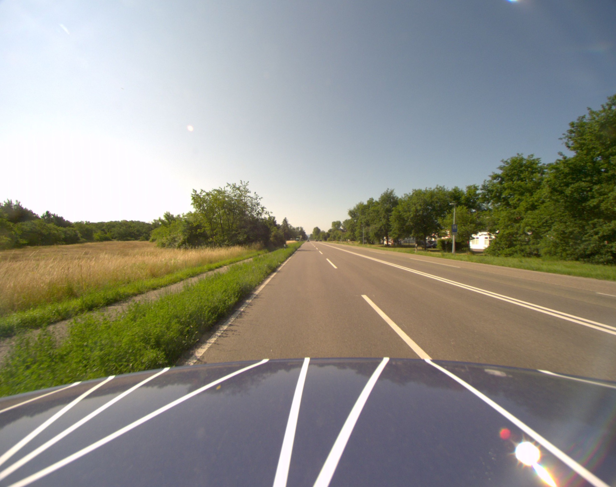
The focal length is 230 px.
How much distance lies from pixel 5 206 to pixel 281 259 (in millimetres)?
98695

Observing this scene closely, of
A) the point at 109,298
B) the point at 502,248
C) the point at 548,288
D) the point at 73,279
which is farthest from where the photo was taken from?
the point at 502,248

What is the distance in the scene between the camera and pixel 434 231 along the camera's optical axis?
119ft

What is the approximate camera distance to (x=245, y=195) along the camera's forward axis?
3498 cm

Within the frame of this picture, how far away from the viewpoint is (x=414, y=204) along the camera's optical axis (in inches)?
1462

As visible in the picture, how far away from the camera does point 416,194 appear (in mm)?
36946

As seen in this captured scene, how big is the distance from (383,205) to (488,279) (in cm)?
5152

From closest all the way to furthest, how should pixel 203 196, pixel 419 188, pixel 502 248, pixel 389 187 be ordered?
pixel 502 248 < pixel 203 196 < pixel 419 188 < pixel 389 187

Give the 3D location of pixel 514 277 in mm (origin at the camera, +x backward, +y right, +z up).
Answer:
(-10101, 8854, -1446)

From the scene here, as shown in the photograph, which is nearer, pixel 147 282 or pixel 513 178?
pixel 147 282

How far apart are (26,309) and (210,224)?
3256 cm

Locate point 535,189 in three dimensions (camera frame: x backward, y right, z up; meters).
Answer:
(-23.39, 22.66, 5.34)

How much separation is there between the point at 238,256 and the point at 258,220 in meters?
17.4

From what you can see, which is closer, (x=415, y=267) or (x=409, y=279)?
(x=409, y=279)

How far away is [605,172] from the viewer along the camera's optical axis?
15.7 meters

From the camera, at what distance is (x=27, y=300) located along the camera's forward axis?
5507mm

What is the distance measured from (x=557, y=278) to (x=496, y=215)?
2142cm

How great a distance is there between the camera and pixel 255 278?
26.3ft

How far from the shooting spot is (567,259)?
16.3m

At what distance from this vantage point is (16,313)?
17.5 feet

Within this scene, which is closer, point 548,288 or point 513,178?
point 548,288

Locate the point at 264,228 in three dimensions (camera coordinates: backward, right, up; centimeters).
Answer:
(-3492, -661, 224)

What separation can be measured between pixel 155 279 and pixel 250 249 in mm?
18877
